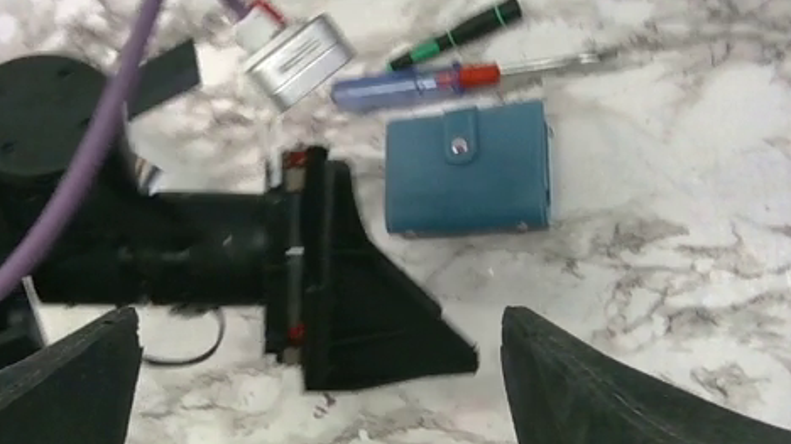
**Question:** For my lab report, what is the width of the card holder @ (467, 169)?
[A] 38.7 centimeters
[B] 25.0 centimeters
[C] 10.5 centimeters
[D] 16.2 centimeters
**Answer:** C

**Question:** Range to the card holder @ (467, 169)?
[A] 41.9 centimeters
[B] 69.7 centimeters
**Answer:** A

